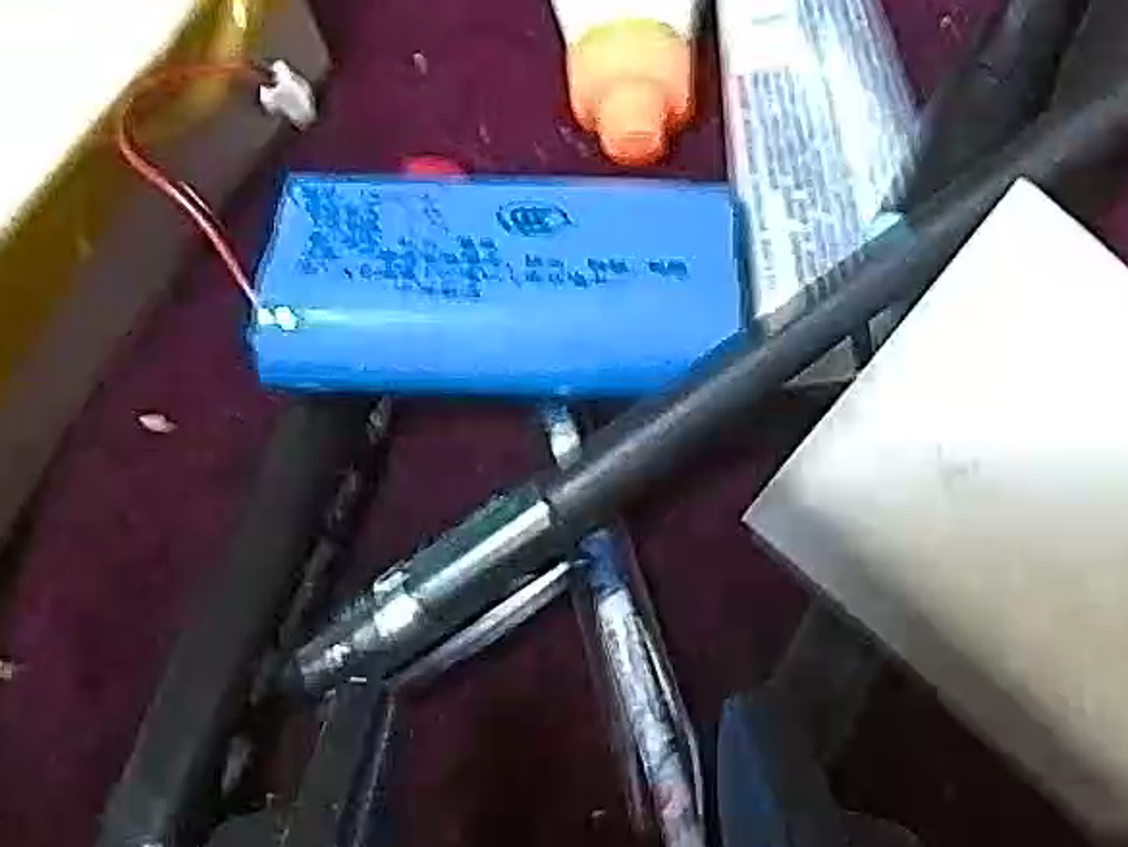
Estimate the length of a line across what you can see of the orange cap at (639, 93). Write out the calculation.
Physical size ≈ 2.0 cm
Endpoints: (569, 93), (691, 93)
Size in the image = 691 - 569 = 122 px
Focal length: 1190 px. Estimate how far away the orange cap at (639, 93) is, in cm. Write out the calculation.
Depth = focal length × physical size / size in the image = 1190 × 2.0 / 122 = 19.5 cm
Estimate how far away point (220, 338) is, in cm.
19.7
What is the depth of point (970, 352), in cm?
10.7
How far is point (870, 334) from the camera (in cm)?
14.0
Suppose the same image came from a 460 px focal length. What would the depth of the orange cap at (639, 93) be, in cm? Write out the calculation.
Depth = focal length × physical size / size in the image = 460 × 2.0 / 122 = 7.5 cm
